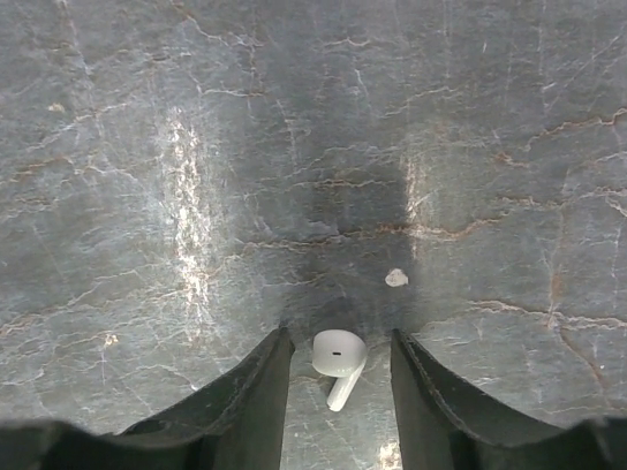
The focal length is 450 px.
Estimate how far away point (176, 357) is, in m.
0.15
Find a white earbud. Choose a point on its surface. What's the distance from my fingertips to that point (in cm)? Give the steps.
Where the fingertips would meet: pixel (340, 340), depth: about 14.9 cm
White earbud: pixel (339, 350), depth: about 14.9 cm
Ahead = object depth - fingertip depth = 14.9 - 14.9 = 0.0 cm
Right of the fingertips: about 0.0 cm
Down from the fingertips: about 0.4 cm
Straight-line distance = sqrt(ahead^2 + right^2 + down^2) = sqrt(0.0^2 + 0.0^2 + 0.4^2) = 0.4 cm
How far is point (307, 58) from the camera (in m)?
0.12
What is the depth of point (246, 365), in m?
0.11
